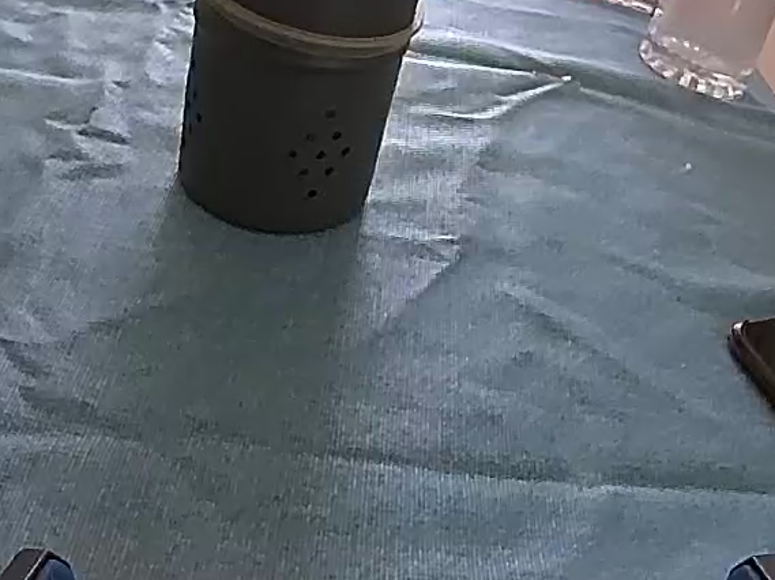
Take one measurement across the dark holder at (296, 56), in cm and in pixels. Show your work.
True size ≈ 7.1 cm
Opposite edges: (193, 41), (392, 99)
Size in the image = √((392 - 193)² + (99 - 41)²) = 207 px
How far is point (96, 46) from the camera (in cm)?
37.8
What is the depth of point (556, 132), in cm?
41.5
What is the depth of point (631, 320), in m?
0.310
